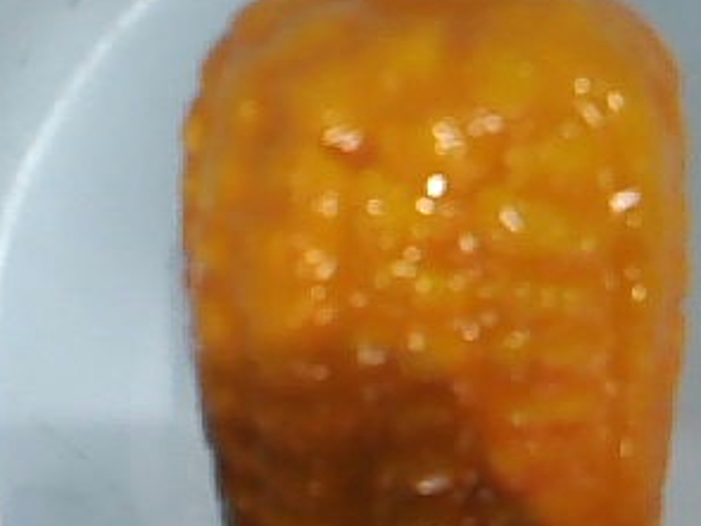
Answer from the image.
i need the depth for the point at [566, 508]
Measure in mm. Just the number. 89
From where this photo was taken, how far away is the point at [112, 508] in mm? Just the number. 159
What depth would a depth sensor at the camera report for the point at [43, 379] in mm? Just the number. 157
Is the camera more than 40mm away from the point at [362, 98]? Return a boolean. true
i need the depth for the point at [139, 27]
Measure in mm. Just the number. 145
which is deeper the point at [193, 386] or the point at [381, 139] point at [193, 386]
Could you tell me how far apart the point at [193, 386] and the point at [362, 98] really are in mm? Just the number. 78
